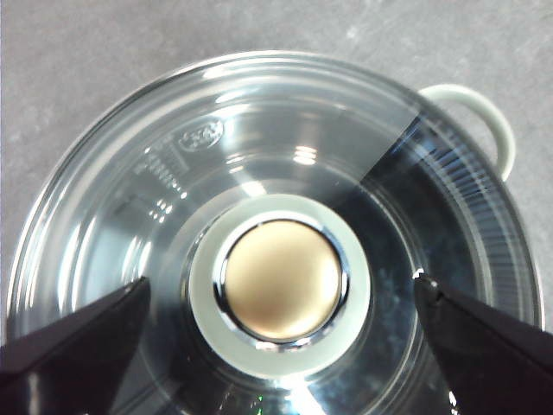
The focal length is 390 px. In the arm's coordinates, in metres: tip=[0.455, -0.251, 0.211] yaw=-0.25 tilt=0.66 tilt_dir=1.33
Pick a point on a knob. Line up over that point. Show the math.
Knob: pixel (281, 278)
Where the gripper would land: (282, 289)
Error right in the picture ≈ -0.001 m
Error up in the picture ≈ 0.003 m
Picture right, in the arm's axes = (cos(yaw), sin(yaw)) = (cos(-0.25), sin(-0.25)) = (0.969, -0.247)
Picture up, in the arm's axes = (-sin(yaw), cos(yaw)) = (0.247, 0.969)
Move = error right × picture right + error up × picture up = -0.001 × (0.969, -0.247) + 0.003 × (0.247, 0.969) = (0.000, 0.003) m
Target = tip + move = (0.455, -0.251) + (0.000, 0.003) = (0.455, -0.248) m
Distance to move = √(0.000² + 0.003²) = 0.003 m
Already lined up (within 0.02 m)? 0.003 < 0.02, so yes
